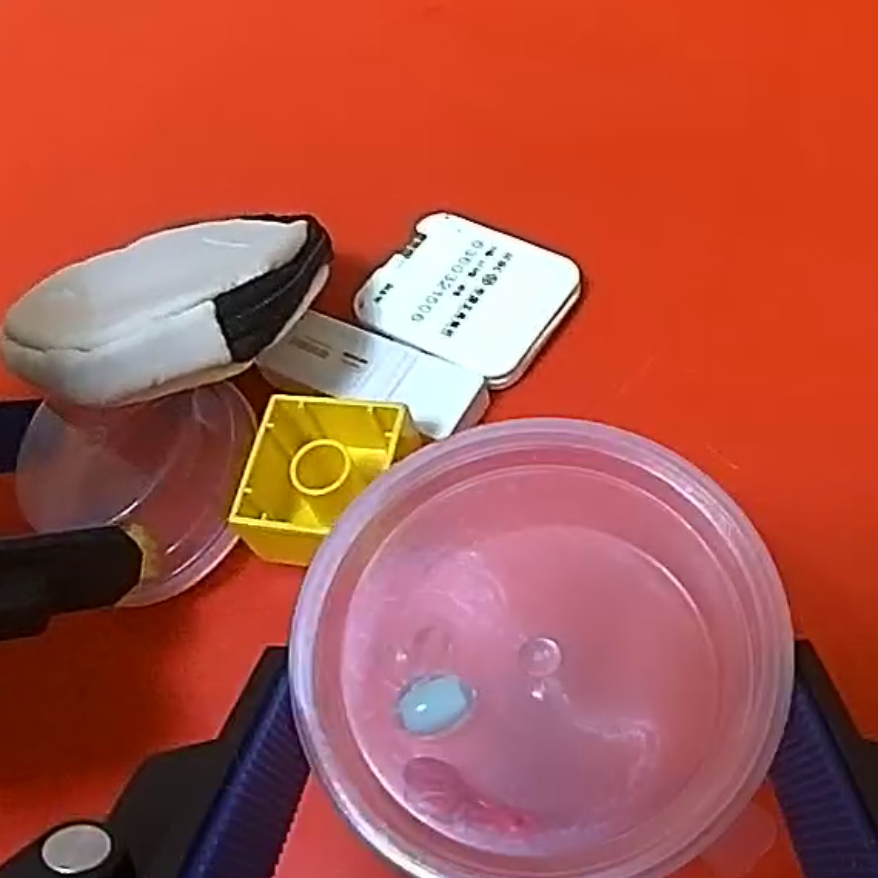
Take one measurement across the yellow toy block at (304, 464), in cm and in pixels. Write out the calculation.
Actual size ≈ 3.8 cm
Edge pixels: (239, 535), (364, 401)
Size in pixels = sqrt((364 - 239)^2 + (535 - 401)^2) = 183 px
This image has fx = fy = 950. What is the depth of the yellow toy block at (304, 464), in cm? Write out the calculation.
Depth = focal length * actual size / size in pixels = 950 * 3.8 / 183 = 19.7 cm
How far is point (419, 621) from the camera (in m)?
0.115
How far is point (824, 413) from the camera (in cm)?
20.3
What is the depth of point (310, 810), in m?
0.171
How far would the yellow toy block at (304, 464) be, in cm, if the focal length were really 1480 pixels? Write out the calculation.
Depth = focal length * actual size / size in pixels = 1480 * 3.8 / 183 = 30.7 cm
